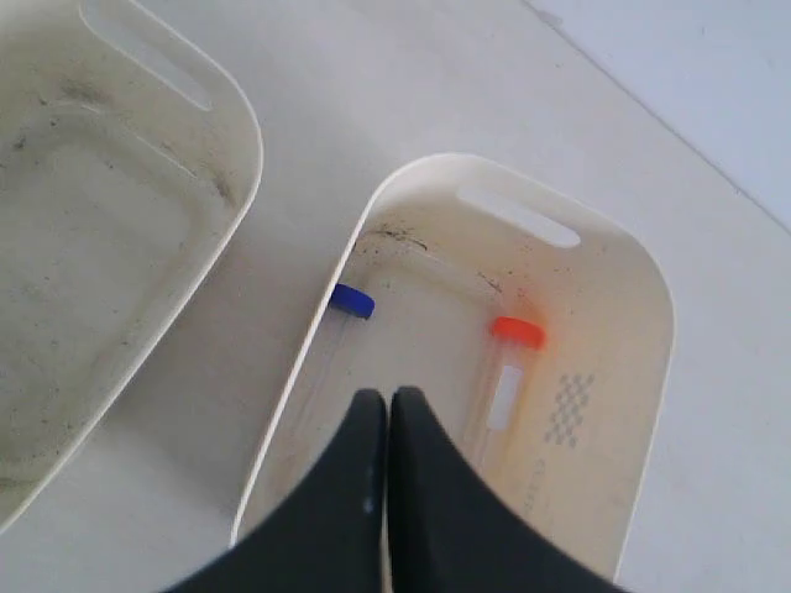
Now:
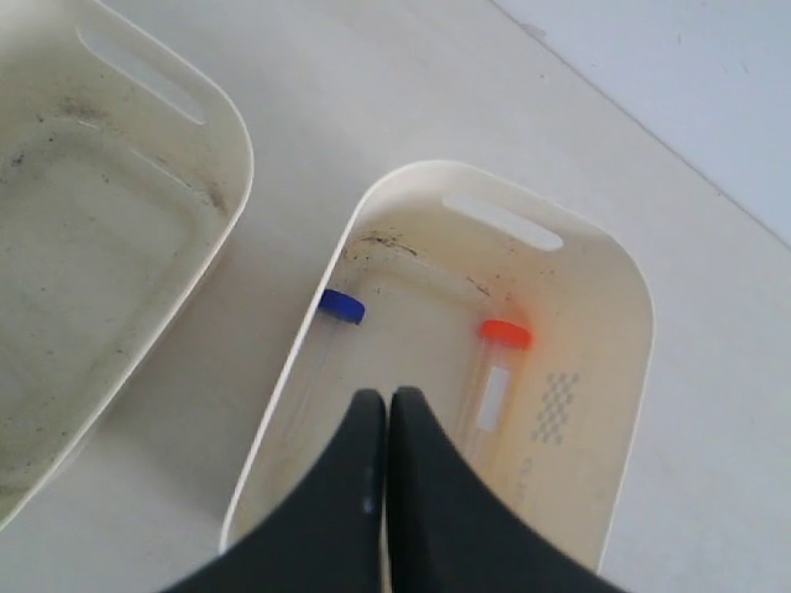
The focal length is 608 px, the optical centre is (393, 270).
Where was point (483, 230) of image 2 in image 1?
[498, 225]
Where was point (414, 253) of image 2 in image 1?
[425, 248]
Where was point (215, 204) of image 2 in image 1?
[222, 194]
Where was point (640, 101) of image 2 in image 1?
[662, 93]
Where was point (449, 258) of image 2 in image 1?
[461, 253]
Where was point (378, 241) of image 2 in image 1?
[388, 234]
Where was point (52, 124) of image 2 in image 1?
[56, 108]
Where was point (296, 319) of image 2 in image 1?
[303, 313]
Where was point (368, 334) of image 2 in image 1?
[378, 329]
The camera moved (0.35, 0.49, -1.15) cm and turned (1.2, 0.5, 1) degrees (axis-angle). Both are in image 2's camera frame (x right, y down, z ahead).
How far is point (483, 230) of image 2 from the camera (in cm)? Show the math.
Match in image 1: (498, 225)
Lens distortion: small
With the camera's turn undone = (498, 225) rotated by (-1.2, -0.5, -1) degrees = (492, 236)
Parallax in x = 492 - 483 = 9 px, too small to triangulate
Depth by eye ≈ 38.4 cm
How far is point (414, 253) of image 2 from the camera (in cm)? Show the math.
Match in image 1: (425, 248)
Lens distortion: small
With the camera's turn undone = (425, 248) rotated by (-1.2, -0.5, -1) degrees = (419, 260)
Parallax in y = 260 - 253 = 7 px, too small to triangulate
Depth by eye ≈ 44.9 cm
